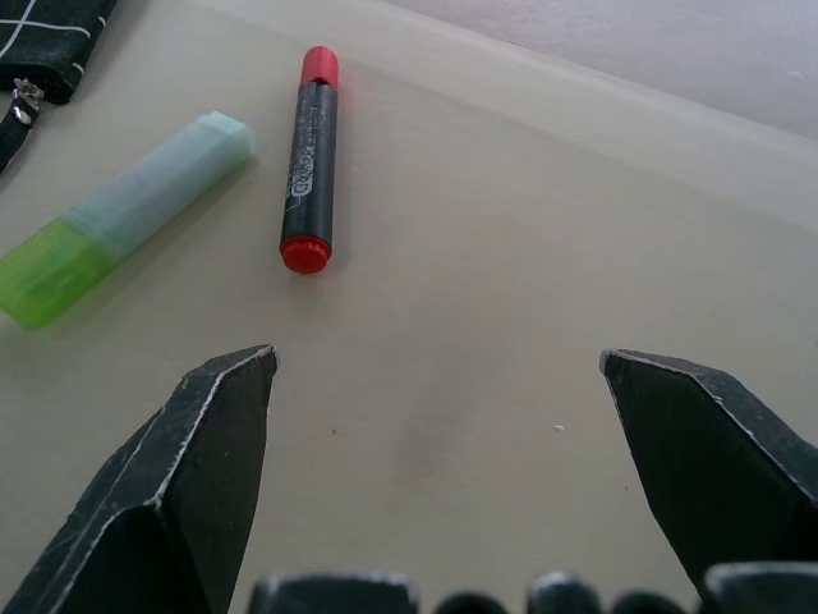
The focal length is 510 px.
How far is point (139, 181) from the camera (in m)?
0.167
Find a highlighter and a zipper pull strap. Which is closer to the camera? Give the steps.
Highlighter: pixel (46, 274), depth: about 15.3 cm
Zipper pull strap: pixel (21, 118), depth: about 19.3 cm
Compare the depths: 15.3 < 19.3
Closer to the camera: highlighter
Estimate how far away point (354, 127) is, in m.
0.191
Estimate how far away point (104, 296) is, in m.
0.158
